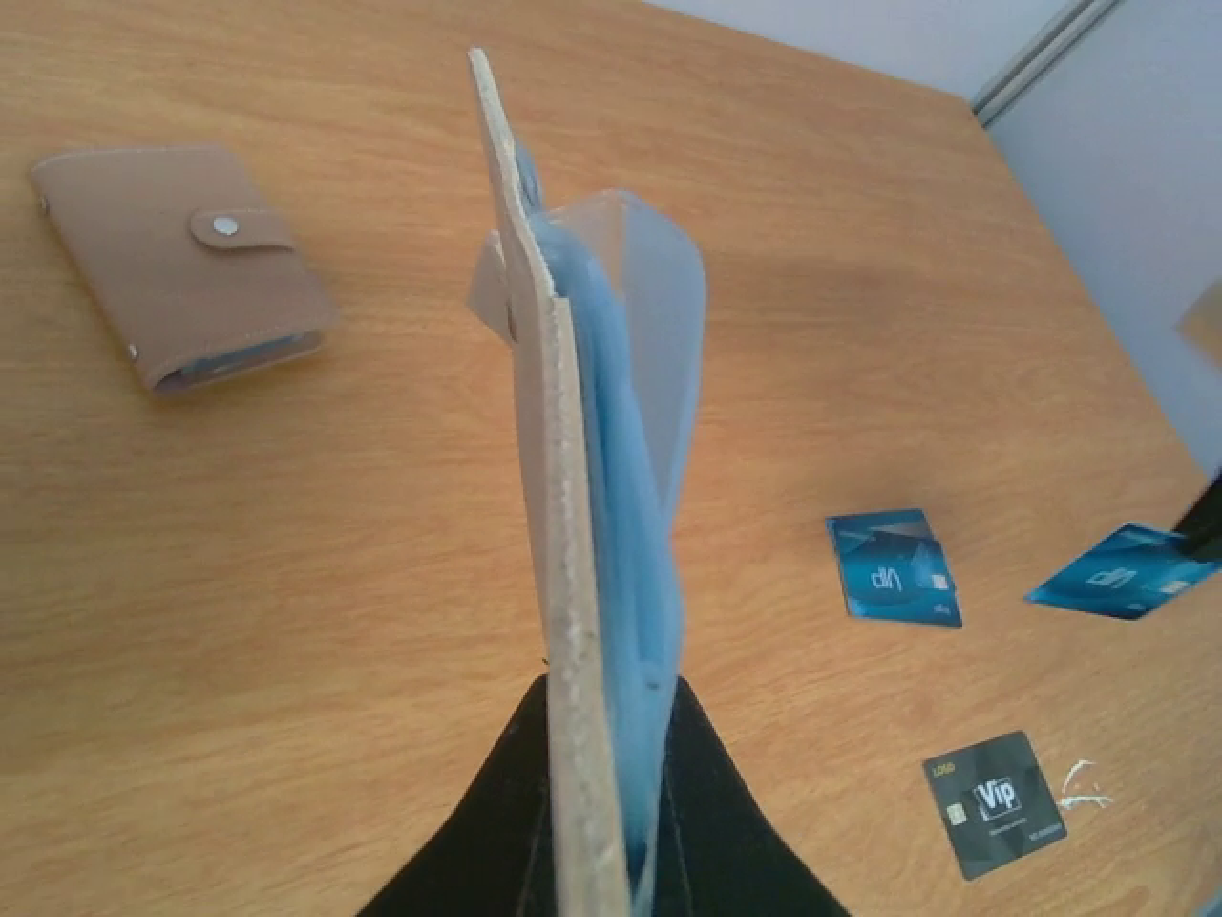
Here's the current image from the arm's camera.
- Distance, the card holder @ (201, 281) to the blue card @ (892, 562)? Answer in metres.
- around 0.370 metres
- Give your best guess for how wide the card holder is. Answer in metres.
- around 0.080 metres
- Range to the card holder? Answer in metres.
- around 0.293 metres
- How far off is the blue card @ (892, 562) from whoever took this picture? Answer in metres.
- around 0.421 metres
